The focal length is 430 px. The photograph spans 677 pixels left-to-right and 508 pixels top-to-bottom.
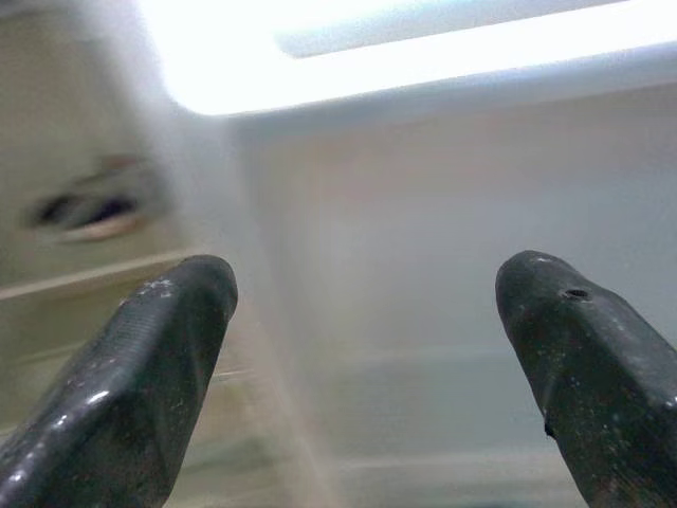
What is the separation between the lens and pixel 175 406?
69 mm

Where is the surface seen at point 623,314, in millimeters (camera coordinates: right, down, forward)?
(46, 10, 69)

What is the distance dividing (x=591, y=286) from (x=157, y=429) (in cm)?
7.8

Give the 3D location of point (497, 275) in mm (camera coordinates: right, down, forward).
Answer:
(39, 5, 106)

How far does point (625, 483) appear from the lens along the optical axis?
0.203 ft

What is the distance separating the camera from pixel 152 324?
2.58 inches

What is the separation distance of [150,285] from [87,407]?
0.028m

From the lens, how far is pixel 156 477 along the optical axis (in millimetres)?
65

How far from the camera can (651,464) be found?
5.7cm

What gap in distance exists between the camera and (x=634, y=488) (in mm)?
61

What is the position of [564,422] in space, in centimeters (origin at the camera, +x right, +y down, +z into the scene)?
(4.0, 3.0, 7.5)

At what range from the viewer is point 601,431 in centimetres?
6.5

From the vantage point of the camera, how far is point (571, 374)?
0.071 meters

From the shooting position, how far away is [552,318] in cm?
7.6

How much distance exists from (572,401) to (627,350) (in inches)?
0.58

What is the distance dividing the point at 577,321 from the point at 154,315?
0.068 metres

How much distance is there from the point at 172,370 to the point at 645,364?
0.229 ft

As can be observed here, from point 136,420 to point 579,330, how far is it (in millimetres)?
68
